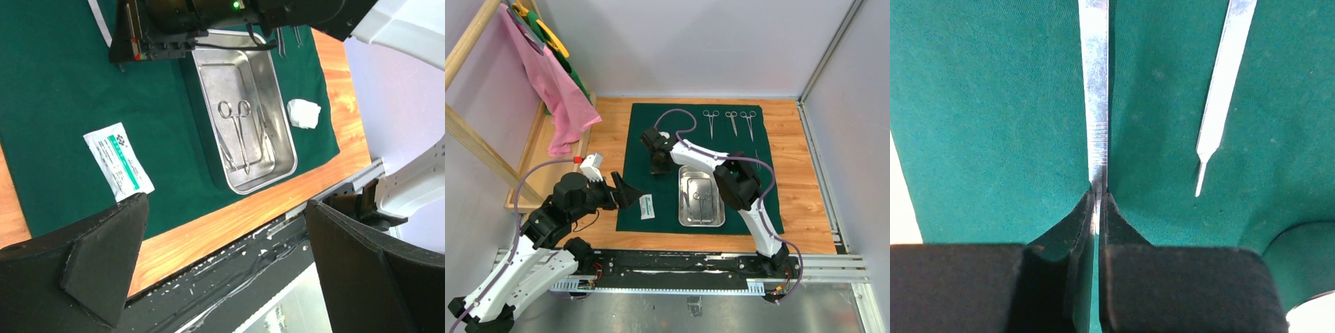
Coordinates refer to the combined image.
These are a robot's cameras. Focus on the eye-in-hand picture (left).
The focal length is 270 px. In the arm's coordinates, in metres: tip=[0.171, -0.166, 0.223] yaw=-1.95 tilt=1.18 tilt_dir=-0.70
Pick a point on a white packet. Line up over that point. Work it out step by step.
White packet: pixel (119, 161)
Where the gripper would land: (115, 210)
Error right in the picture ≈ -0.003 m
Error up in the picture ≈ 0.058 m
Picture right, in the arm's axes = (cos(yaw), sin(yaw)) = (cos(-1.95), sin(-1.95)) = (-0.370, -0.929)
Picture up, in the arm's axes = (-sin(yaw), cos(yaw)) = (0.929, -0.370)
Move = error right * picture right + error up * picture up = -0.003 * (-0.370, -0.929) + 0.058 * (0.929, -0.370) = (0.055, -0.019) m
New position = tip + move = (0.171, -0.166) + (0.055, -0.019) = (0.226, -0.185) m
Distance to move = sqrt(0.055^2 + (-0.019)^2) = 0.058 m
Lined up before moving (within 0.02 m)? 0.058 >= 0.02, so no
